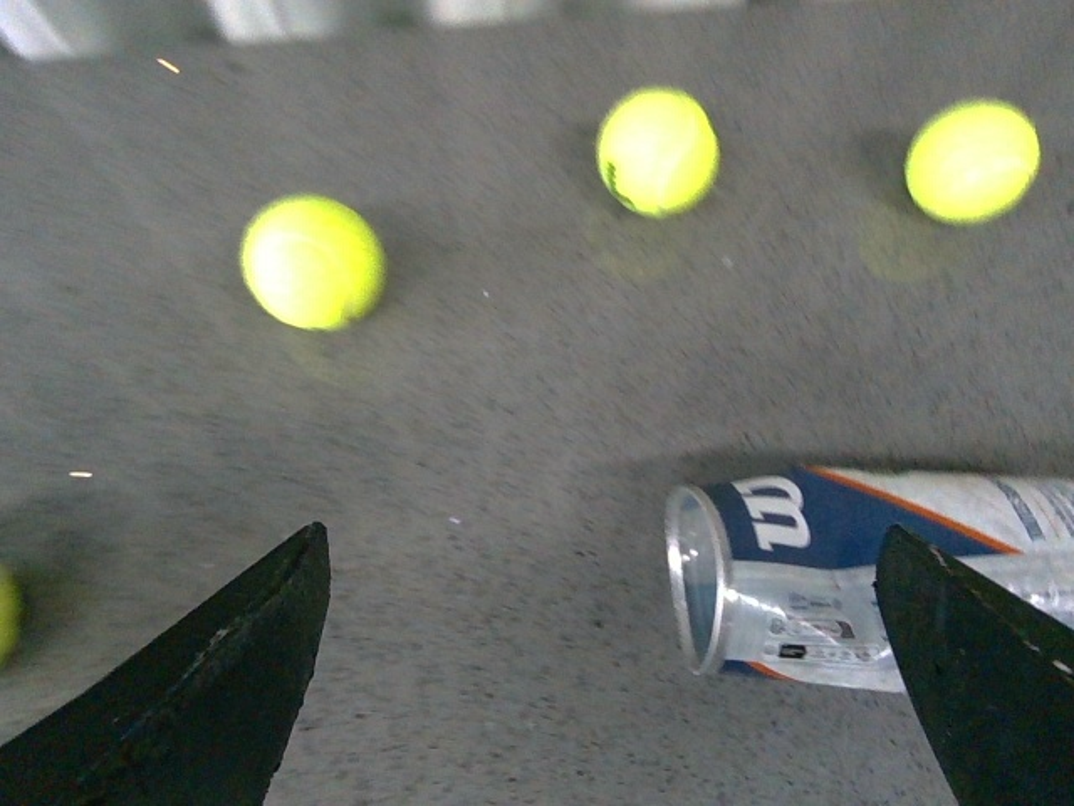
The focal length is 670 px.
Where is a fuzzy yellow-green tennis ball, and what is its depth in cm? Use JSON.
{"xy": [658, 146], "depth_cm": 36.2}
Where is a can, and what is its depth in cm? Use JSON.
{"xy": [774, 554], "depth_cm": 24.4}
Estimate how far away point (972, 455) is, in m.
0.350
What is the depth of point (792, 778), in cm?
28.5
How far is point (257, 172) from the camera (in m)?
0.415
